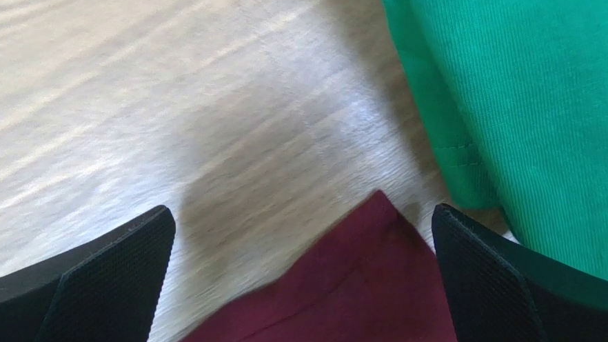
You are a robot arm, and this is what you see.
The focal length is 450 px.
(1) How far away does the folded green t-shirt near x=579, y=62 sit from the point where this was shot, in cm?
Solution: ~9.9 cm
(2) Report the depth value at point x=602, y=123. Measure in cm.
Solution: ~10.2 cm
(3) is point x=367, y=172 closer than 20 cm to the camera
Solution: yes
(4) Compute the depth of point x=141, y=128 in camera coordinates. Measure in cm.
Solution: ~16.2 cm
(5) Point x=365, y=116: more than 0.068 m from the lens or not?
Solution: yes
